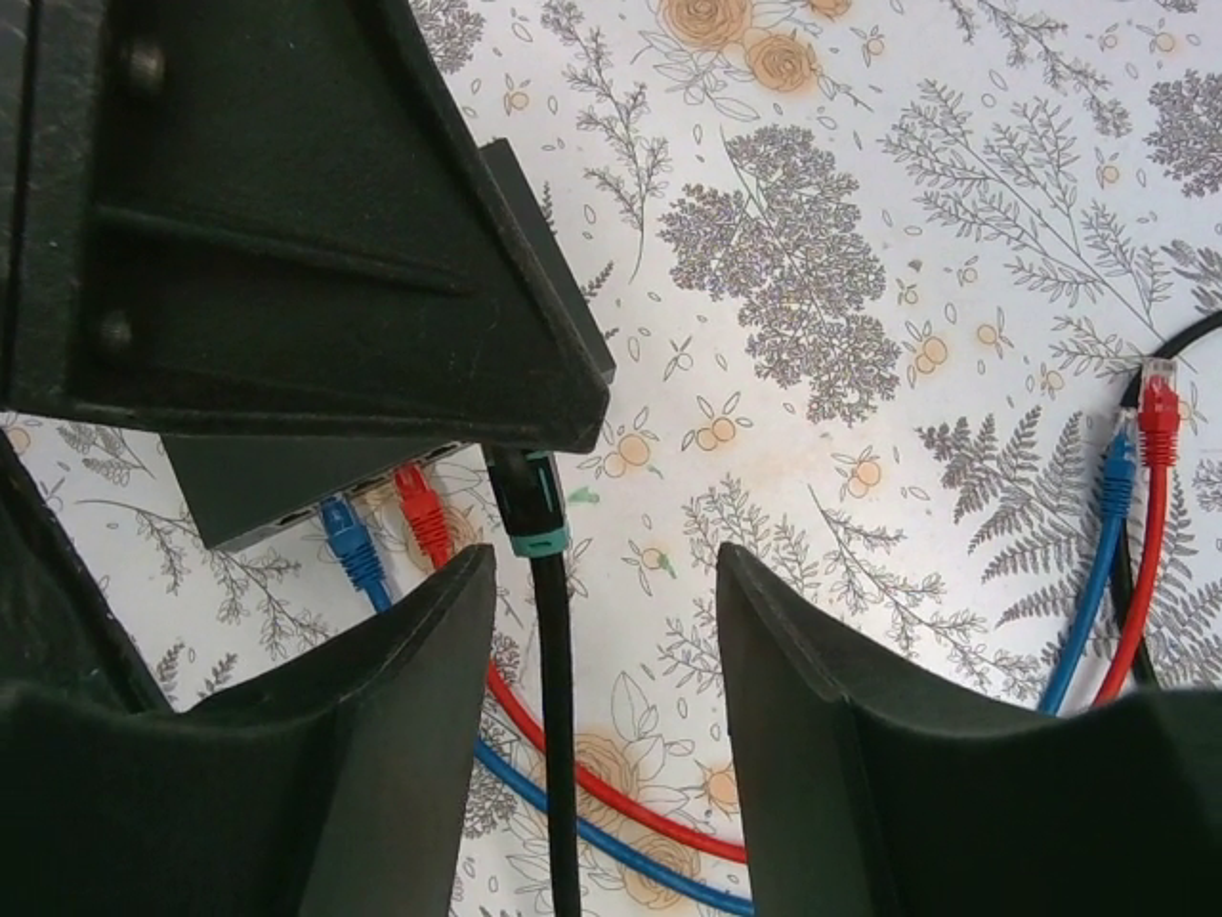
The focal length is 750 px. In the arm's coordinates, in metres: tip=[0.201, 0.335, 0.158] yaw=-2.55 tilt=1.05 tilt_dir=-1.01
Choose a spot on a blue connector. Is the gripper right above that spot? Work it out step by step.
Blue connector: pixel (350, 539)
Where the gripper would land: (590, 583)
Error right in the picture ≈ -0.086 m
Error up in the picture ≈ 0.015 m
Picture right, in the arm's axes = (cos(yaw), sin(yaw)) = (cos(-2.55), sin(-2.55)) = (-0.830, -0.558)
Picture up, in the arm's axes = (-sin(yaw), cos(yaw)) = (0.558, -0.830)
Move = error right × picture right + error up × picture up = -0.086 × (-0.830, -0.558) + 0.015 × (0.558, -0.830) = (0.080, 0.036) m
New position = tip + move = (0.201, 0.335) + (0.080, 0.036) = (0.281, 0.371) m
Length of the move = √(0.080² + 0.036²) = 0.088 m
Lined up (within 0.02 m)? 0.088 ≥ 0.02, so no
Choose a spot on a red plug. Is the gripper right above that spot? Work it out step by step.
Red plug: pixel (417, 497)
Where the gripper would land: (590, 583)
Error right in the picture ≈ -0.063 m
Error up in the picture ≈ 0.030 m
Picture right, in the arm's axes = (cos(yaw), sin(yaw)) = (cos(-2.55), sin(-2.55)) = (-0.830, -0.558)
Picture up, in the arm's axes = (-sin(yaw), cos(yaw)) = (0.558, -0.830)
Move = error right × picture right + error up × picture up = -0.063 × (-0.830, -0.558) + 0.030 × (0.558, -0.830) = (0.069, 0.010) m
New position = tip + move = (0.201, 0.335) + (0.069, 0.010) = (0.270, 0.345) m
Length of the move = √(0.069² + 0.010²) = 0.070 m
Lined up (within 0.02 m)? 0.070 ≥ 0.02, so no
